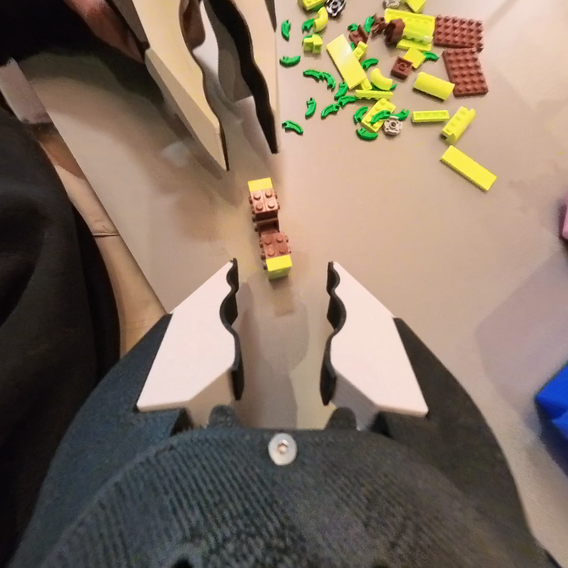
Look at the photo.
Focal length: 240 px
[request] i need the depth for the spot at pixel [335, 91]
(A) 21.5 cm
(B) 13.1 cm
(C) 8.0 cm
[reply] A
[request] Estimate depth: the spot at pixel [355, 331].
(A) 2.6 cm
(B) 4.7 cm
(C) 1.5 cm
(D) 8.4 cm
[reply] D
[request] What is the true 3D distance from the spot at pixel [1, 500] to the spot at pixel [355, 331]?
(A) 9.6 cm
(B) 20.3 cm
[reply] B
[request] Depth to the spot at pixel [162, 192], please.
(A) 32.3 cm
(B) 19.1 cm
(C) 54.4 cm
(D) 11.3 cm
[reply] B
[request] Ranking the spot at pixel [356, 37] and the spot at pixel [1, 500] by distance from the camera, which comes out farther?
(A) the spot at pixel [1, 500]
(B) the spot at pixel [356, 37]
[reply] B
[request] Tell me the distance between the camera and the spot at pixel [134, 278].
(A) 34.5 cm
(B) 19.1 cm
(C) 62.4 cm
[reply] B
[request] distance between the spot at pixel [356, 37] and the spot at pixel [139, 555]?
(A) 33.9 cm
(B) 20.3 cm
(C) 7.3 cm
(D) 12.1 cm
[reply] A
